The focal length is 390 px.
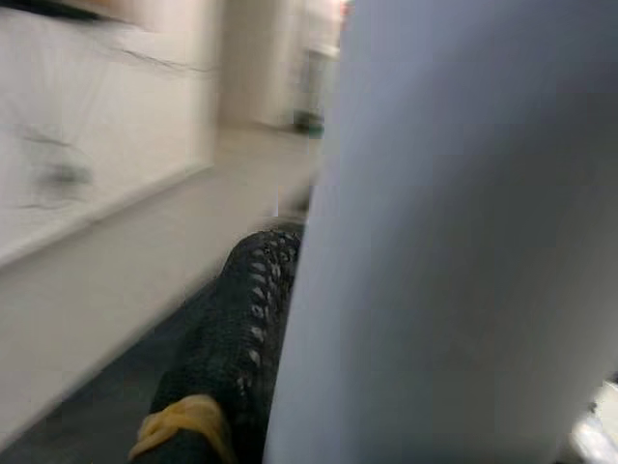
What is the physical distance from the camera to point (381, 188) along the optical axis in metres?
0.055

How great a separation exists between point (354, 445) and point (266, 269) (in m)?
0.034

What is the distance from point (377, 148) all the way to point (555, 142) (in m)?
0.022

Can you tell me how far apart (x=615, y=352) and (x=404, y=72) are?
5.3 centimetres

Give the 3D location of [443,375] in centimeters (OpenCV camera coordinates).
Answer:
(2.0, 2.3, 5.9)

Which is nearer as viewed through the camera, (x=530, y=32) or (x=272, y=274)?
(x=530, y=32)

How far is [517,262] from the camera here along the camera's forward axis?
5.2cm

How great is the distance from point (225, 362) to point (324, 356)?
0.018 meters

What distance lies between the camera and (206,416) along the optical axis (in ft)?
0.202

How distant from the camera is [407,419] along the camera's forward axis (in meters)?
0.061

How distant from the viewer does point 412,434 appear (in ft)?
0.199

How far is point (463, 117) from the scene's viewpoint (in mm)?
49

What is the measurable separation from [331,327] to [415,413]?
18 millimetres

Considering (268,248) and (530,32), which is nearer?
(530,32)

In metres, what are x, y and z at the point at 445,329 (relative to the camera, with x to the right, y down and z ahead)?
(0.020, 0.015, 0.057)

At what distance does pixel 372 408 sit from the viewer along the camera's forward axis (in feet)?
0.202

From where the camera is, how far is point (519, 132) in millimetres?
48

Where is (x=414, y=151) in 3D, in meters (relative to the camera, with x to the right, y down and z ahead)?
(0.014, -0.010, 0.052)

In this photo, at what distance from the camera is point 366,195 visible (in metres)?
0.056
